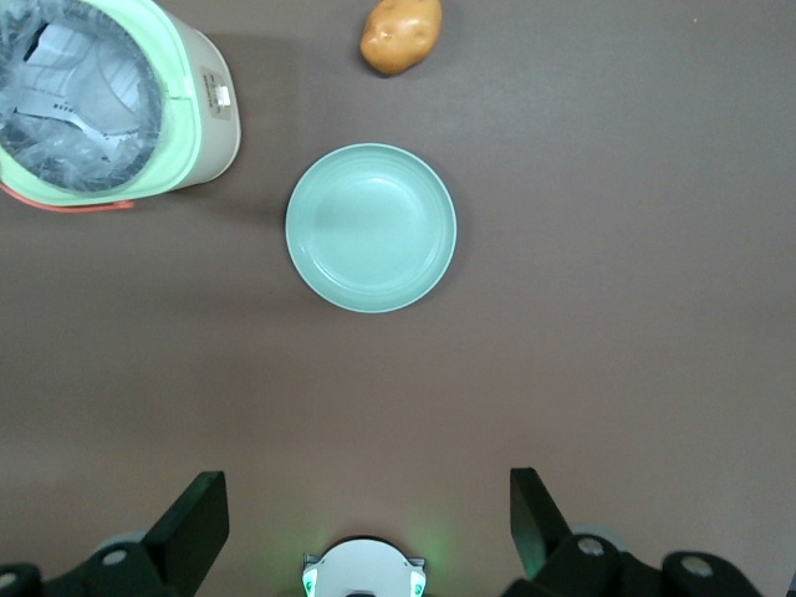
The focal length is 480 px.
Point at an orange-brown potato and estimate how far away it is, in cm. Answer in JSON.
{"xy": [402, 27], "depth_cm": 46.3}
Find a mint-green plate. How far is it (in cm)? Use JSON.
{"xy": [371, 217], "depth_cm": 56.6}
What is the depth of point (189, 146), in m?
0.39
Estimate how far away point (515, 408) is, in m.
0.65
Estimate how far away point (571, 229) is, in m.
0.58
